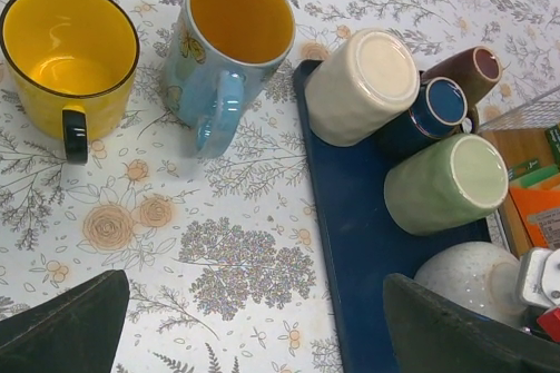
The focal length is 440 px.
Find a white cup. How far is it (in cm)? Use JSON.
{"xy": [364, 86], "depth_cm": 37.6}
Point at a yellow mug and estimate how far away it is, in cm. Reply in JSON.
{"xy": [68, 39], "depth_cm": 34.7}
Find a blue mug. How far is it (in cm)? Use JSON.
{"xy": [234, 36], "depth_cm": 36.4}
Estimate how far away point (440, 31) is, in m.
0.561
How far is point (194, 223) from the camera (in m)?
0.385
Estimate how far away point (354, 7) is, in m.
0.515
